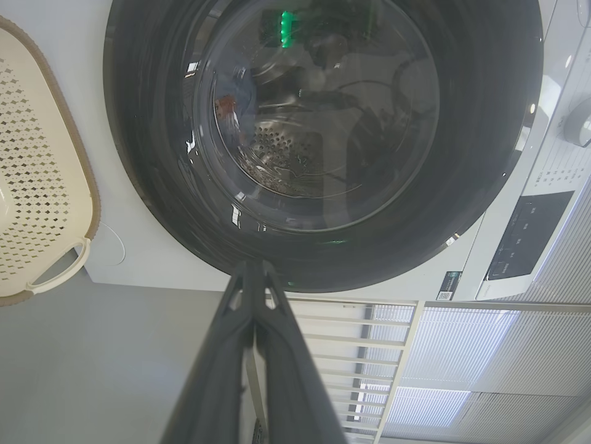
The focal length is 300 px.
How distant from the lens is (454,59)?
0.310 meters

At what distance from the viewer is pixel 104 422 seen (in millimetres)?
586

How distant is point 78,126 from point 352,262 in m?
0.418

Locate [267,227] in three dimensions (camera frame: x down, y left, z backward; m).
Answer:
(0.009, 0.040, -0.435)

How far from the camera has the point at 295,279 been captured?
44.3cm

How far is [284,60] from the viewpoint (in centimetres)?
35.0

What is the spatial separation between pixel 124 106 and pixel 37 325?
0.383m

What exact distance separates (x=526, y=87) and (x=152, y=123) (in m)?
0.387

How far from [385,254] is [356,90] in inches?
8.50

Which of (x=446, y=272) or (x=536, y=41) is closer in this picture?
(x=536, y=41)

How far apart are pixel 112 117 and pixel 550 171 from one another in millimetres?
531

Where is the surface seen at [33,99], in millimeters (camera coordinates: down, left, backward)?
(-154, 328, -334)

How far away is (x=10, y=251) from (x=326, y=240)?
1.415 ft

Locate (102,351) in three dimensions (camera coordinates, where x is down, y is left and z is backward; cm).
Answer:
(27.1, 39.9, -58.8)

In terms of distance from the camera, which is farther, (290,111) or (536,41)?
(290,111)

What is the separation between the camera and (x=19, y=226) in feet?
1.295

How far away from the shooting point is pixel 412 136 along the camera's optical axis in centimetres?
36.8

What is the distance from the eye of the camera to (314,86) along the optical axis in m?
0.366

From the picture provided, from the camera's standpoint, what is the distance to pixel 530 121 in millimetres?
321

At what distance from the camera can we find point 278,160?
0.412m
